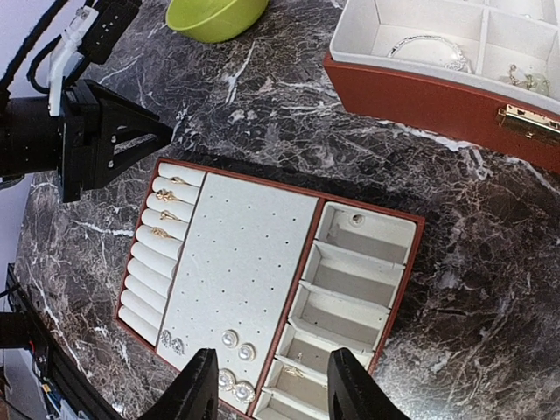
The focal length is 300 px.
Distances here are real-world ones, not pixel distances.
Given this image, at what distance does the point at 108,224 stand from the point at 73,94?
0.545ft

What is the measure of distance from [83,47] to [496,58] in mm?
277

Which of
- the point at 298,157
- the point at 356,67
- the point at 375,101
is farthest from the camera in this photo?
the point at 298,157

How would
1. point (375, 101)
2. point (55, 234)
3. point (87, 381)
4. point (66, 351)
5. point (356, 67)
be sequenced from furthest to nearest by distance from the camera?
point (55, 234) > point (66, 351) > point (87, 381) > point (375, 101) > point (356, 67)

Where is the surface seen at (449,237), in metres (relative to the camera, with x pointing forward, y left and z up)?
(0.155, -0.105, -0.016)

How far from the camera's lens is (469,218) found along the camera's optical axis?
5.97 inches

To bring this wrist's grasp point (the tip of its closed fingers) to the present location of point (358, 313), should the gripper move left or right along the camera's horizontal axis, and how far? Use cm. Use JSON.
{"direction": "right", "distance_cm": 5.2}

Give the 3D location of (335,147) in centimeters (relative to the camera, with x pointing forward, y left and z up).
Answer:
(19.9, -4.4, 4.3)

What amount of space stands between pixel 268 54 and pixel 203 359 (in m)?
0.25

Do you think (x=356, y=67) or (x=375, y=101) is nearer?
(x=356, y=67)

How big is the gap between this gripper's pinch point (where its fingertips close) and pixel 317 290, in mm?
75

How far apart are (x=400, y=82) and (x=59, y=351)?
49.2 centimetres

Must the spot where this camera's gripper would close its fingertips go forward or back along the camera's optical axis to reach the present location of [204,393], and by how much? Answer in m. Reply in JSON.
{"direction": "back", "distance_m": 0.017}

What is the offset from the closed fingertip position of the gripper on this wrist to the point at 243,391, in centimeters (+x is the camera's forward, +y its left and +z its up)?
(7.1, 1.8, -6.2)

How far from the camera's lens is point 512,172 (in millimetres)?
142

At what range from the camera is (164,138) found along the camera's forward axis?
0.791ft

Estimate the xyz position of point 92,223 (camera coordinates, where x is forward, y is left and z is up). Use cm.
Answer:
(31.8, 21.6, -1.6)

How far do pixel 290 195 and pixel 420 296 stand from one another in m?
0.10

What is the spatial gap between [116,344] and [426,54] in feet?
1.24

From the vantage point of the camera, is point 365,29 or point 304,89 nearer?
point 365,29

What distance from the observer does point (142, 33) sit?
370 mm

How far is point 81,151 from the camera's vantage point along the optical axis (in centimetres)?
16.4

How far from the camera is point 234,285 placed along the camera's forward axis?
0.19 meters

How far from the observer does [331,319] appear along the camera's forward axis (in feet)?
0.57

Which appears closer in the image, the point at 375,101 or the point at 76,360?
the point at 375,101

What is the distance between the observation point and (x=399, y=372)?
0.497 feet

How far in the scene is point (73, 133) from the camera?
0.15m
